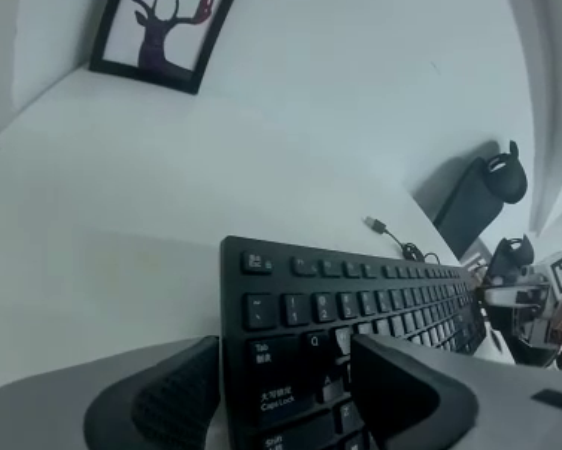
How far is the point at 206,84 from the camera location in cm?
31.6

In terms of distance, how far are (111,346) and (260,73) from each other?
0.39 m

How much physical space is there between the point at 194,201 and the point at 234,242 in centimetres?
9.1

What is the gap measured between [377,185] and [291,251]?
0.45 meters

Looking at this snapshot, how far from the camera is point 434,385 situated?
0.05 m

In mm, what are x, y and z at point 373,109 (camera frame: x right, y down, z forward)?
(198, -250, 433)

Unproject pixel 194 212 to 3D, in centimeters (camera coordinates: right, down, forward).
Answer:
(-6.8, -1.0, 17.1)

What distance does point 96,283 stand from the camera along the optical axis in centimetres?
10.1

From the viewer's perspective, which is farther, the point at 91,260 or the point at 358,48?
the point at 358,48

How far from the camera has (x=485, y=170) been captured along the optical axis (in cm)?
61.3

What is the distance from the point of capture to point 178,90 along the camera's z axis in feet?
0.89

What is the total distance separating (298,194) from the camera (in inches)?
10.85

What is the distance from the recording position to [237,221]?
0.19 m

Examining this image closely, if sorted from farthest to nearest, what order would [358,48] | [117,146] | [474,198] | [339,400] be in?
1. [474,198]
2. [358,48]
3. [117,146]
4. [339,400]

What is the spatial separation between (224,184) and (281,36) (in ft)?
0.89

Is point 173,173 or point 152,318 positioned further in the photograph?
point 173,173

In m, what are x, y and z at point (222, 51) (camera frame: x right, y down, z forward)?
(-0.089, -0.262, 0.285)

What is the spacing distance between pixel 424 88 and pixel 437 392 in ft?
1.92

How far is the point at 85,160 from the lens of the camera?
0.452 feet

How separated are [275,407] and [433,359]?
0.07 m

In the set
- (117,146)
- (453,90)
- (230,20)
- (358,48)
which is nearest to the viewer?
(117,146)

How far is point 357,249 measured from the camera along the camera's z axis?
0.28 metres

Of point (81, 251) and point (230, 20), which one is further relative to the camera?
point (230, 20)
